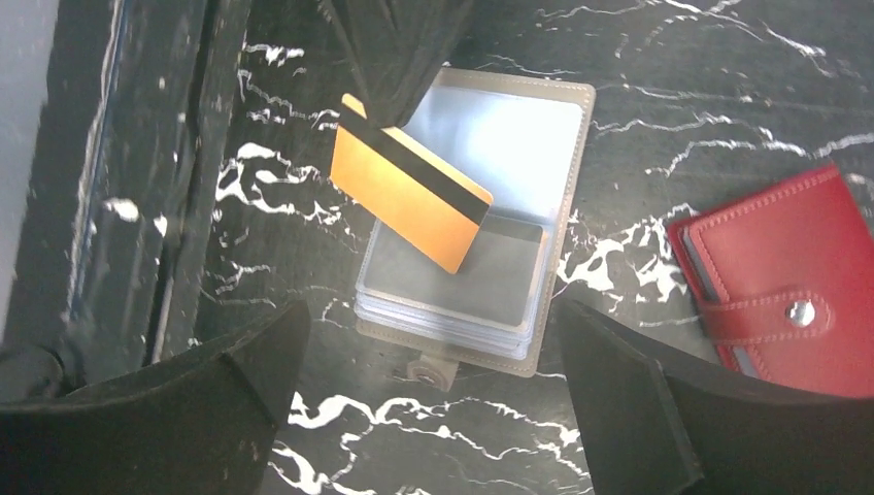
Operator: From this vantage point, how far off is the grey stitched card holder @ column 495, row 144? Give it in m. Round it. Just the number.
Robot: 0.23
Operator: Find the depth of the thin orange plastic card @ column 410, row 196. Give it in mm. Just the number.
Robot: 207
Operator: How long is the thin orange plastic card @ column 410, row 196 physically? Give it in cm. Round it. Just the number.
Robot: 8
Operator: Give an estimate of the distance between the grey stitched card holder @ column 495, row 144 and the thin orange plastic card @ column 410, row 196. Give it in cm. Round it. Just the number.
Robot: 6
